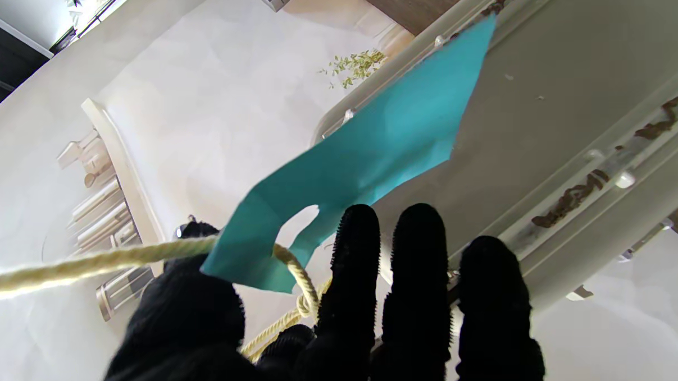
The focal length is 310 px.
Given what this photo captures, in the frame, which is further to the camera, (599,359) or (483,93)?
(599,359)

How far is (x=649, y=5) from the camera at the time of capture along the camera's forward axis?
0.559 ft

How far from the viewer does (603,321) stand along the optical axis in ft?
1.036

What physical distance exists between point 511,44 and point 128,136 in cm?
60.6

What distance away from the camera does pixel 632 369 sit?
0.968 ft

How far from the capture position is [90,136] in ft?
1.840

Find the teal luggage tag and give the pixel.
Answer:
(362, 151)

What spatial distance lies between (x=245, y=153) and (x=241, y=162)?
1.6cm

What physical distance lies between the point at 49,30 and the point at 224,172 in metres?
2.906

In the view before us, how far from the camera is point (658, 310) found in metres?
0.311

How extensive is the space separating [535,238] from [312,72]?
1.540 feet

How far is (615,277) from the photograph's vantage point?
327 millimetres

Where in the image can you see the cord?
(93,262)

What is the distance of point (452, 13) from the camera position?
0.672 feet

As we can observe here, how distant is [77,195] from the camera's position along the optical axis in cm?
52.9

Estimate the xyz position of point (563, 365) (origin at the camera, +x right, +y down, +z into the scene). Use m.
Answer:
(0.227, 0.177, 0.305)

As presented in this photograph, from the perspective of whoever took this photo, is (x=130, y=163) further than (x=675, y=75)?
Yes

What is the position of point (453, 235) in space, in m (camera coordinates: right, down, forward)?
(0.060, 0.024, 0.162)
